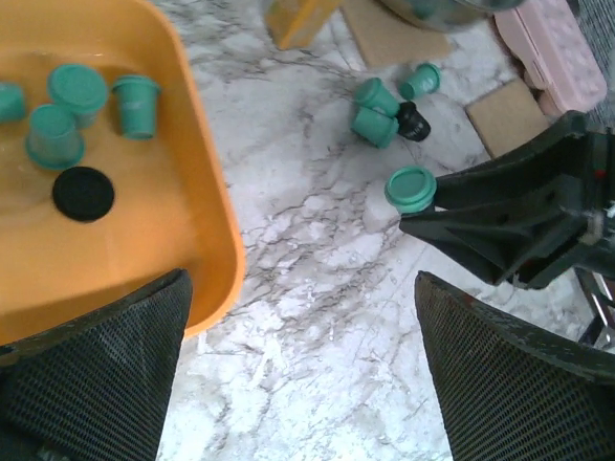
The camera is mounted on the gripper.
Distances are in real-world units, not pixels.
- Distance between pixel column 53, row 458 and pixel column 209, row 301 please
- I get 8 inches.
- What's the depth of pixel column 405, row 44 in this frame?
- About 19 inches.
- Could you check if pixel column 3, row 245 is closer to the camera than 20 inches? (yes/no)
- yes
